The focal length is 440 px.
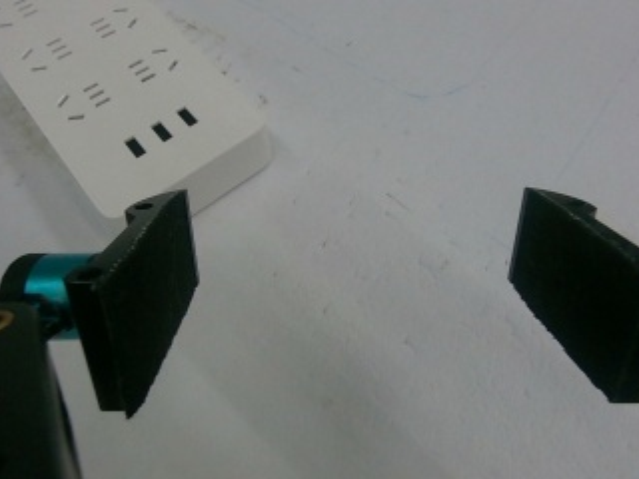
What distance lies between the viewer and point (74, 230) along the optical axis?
0.690 feet

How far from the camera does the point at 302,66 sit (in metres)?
0.262

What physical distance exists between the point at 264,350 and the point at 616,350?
135 mm

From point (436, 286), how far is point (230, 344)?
0.314 ft

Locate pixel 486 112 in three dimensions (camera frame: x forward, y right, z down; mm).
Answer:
(248, 95, -73)

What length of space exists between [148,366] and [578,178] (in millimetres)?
229

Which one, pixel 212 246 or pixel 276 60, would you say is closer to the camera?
pixel 212 246

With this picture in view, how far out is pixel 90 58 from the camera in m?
0.222

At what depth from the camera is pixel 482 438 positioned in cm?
17.1

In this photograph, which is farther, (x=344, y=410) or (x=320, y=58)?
(x=320, y=58)

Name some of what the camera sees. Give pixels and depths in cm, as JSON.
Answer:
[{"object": "power strip", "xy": [110, 94], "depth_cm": 21.1}]

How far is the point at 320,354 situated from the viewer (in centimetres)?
18.5

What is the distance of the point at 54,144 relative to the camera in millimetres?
198

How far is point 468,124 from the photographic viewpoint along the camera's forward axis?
0.243m

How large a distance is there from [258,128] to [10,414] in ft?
0.551

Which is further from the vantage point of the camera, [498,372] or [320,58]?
[320,58]

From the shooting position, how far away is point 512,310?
0.195 metres

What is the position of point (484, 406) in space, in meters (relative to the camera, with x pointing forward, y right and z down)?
(0.176, 0.067, 0.068)
